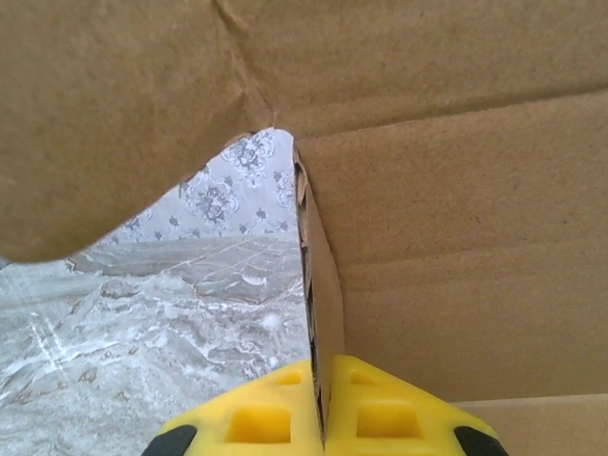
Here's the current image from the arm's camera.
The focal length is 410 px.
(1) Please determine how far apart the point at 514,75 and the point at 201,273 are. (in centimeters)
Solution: 39.4 cm
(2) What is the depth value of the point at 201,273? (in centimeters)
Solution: 42.5 cm
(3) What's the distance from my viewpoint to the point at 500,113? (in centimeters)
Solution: 6.8 cm
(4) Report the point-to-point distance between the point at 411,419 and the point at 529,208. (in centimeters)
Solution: 4.8 cm
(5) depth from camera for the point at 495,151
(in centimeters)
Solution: 7.3 cm
